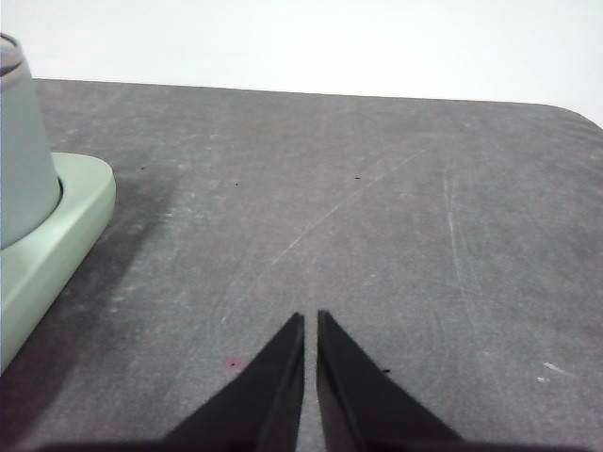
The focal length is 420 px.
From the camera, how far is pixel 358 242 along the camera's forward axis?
13.89 inches

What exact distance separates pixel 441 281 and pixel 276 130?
314 millimetres

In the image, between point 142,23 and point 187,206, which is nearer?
point 187,206

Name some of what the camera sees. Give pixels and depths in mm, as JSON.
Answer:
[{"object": "steamer", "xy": [21, 150], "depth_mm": 235}]

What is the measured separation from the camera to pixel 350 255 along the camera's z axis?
338mm

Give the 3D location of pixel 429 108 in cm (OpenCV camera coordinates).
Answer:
(18.4, -17.8, 65.1)

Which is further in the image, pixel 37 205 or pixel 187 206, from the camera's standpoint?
pixel 187 206

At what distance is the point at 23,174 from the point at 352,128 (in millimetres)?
405

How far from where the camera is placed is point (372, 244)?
35.3 cm

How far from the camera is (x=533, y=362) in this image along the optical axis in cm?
26.1

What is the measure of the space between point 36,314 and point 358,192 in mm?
287

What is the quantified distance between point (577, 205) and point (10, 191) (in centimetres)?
47.0

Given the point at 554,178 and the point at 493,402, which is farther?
the point at 554,178

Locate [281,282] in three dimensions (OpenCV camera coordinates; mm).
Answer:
(-20, 42, 308)

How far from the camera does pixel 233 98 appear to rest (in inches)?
25.08

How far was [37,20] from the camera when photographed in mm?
628

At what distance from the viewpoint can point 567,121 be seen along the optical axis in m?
0.638

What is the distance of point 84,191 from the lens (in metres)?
0.292
